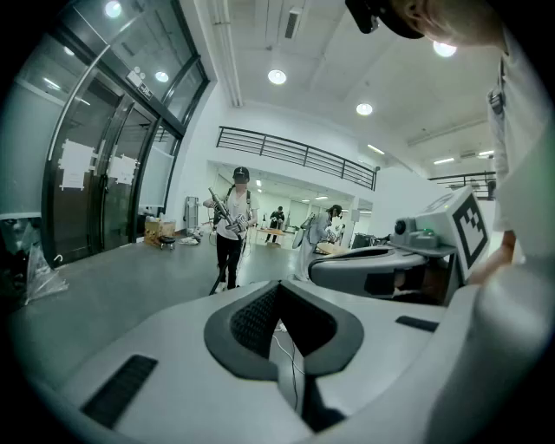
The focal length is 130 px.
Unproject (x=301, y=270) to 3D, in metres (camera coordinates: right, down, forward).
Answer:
(0.430, 0.974, 2.339)

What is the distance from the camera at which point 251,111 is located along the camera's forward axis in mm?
4102

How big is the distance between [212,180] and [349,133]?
5955 mm

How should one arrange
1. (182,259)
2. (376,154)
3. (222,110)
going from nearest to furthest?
(182,259) < (222,110) < (376,154)

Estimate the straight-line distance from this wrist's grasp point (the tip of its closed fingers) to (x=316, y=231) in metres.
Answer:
2.210

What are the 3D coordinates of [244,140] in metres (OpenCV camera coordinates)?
(-1.193, -2.763, 4.086)

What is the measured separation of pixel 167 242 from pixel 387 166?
898.2cm

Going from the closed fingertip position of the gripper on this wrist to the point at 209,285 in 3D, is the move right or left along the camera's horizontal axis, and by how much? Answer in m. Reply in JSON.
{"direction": "left", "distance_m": 0.960}

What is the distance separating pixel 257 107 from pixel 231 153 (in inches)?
87.38

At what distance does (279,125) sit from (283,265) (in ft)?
15.571

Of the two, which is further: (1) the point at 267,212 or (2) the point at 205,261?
(1) the point at 267,212

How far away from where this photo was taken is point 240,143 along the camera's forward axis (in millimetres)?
4101

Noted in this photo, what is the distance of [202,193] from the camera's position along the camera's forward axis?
420.5cm

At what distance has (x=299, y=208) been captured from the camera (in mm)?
8369

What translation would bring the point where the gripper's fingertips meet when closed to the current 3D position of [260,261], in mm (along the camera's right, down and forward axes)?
(-420, 928, 2824)

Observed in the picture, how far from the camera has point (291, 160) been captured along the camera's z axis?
4332 mm

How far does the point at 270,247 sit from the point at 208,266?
2.421 m

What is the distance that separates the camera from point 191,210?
11.212 ft

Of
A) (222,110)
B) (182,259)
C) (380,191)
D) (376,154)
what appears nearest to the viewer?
(182,259)

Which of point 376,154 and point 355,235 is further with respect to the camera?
point 376,154

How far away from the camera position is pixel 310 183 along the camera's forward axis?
173.37 inches

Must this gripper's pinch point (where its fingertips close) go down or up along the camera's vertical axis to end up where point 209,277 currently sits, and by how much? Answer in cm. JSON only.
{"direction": "down", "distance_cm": 83.7}

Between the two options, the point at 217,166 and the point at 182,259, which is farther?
the point at 217,166

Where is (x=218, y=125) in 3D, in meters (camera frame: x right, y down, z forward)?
(-2.094, -3.318, 3.808)

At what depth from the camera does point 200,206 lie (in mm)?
4170

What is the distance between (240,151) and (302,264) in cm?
390.1

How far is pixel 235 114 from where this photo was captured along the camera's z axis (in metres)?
4.041
